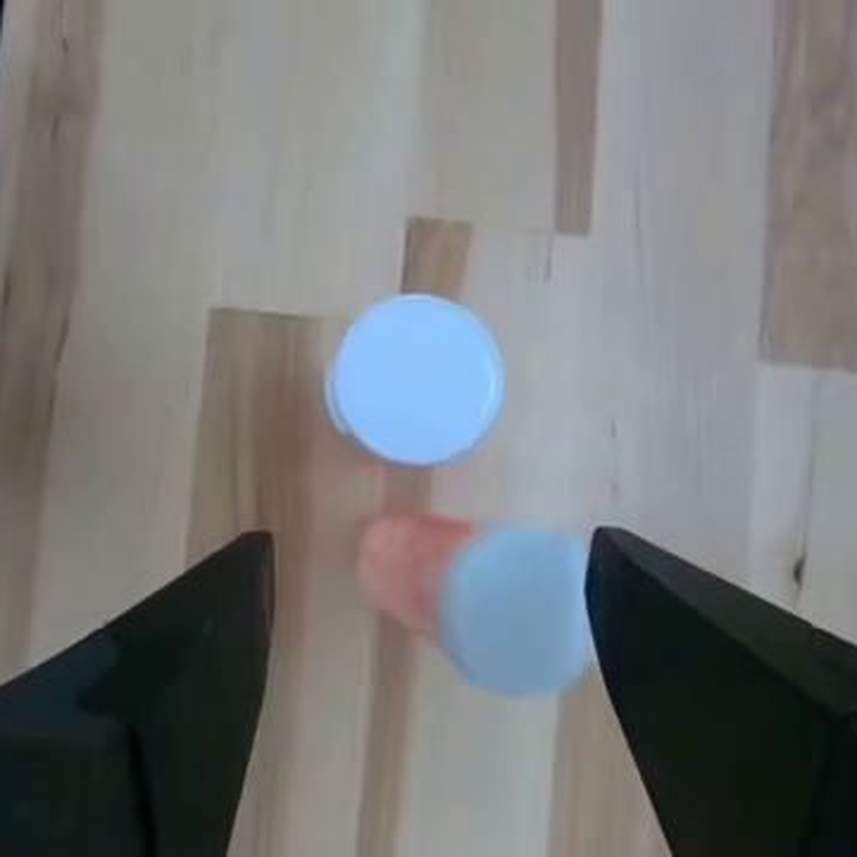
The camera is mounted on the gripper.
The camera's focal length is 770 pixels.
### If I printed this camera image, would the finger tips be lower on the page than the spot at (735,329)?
yes

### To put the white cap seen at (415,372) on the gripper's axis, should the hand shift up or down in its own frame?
up

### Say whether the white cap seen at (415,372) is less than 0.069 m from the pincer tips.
yes

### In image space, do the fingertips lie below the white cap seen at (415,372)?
yes

